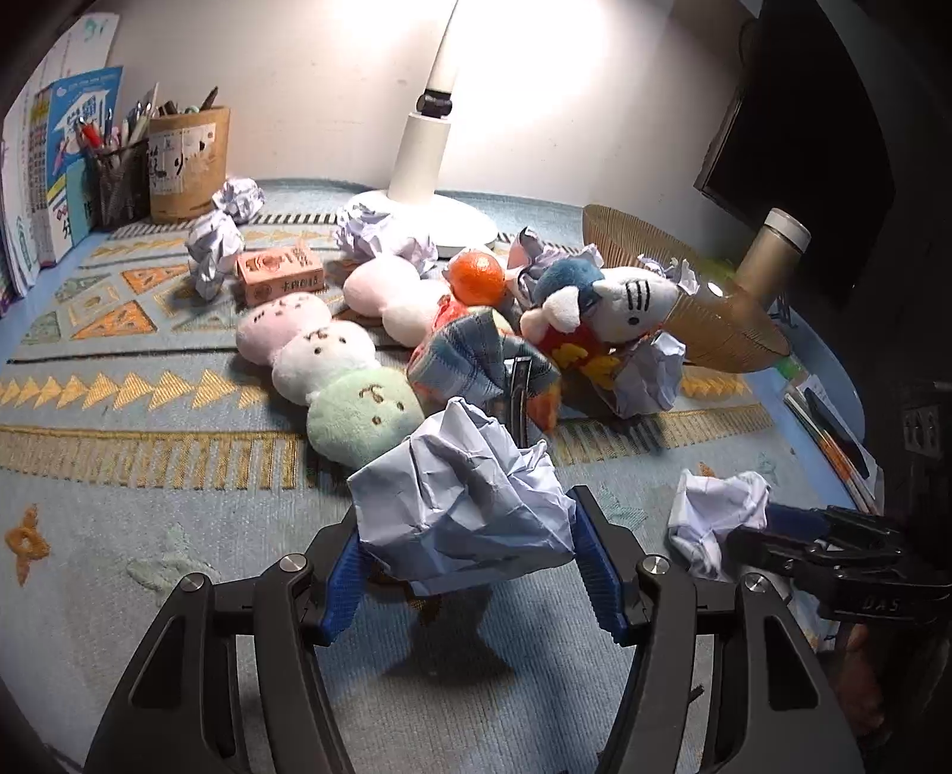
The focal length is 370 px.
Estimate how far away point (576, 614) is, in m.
0.127
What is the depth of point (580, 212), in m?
0.472
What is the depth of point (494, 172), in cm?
40.9
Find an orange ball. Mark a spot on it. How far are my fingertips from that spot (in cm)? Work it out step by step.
Where the fingertips would meet: pixel (471, 492), depth ≈ 13.1 cm
Orange ball: pixel (477, 278), depth ≈ 20.8 cm
Ahead = object depth − fingertip depth = 20.8 − 13.1 = 7.7 cm
Right of the fingertips ≈ 0.4 cm
Down from the fingertips ≈ -10.5 cm
Total distance = √(ahead² + right² + down²) = √(7.7² + 0.4² + (-10.5)²) = 13.0 cm
